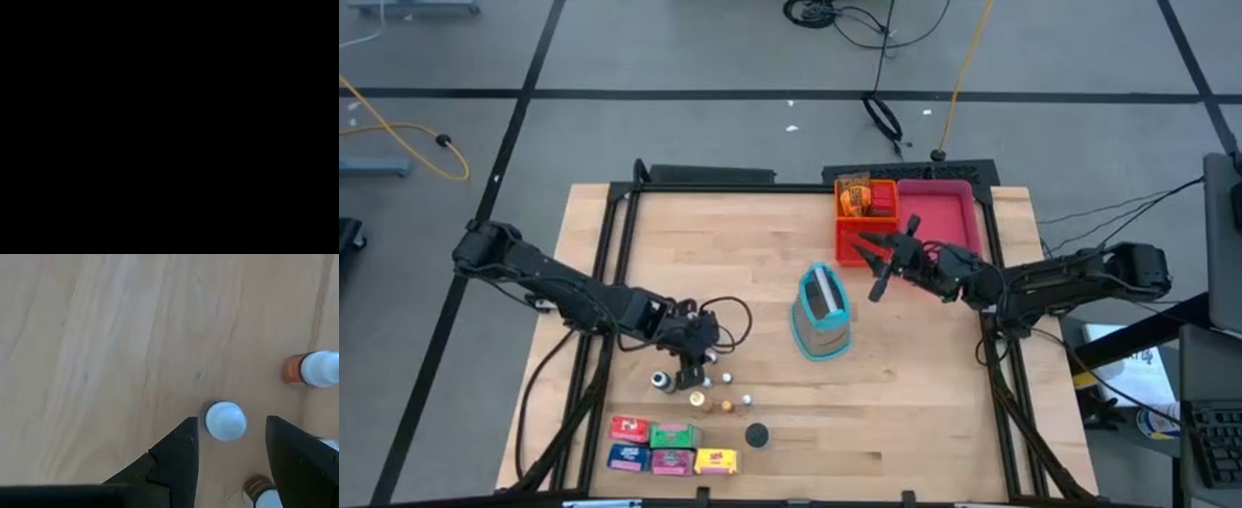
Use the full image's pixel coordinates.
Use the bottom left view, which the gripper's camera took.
What is the current distance between the fingertips and the upright white-capped bottle at x=226, y=422? Roughly is fine. Reply in plain English. Distance from the fingertips to the upright white-capped bottle at x=226, y=422: 31 mm.
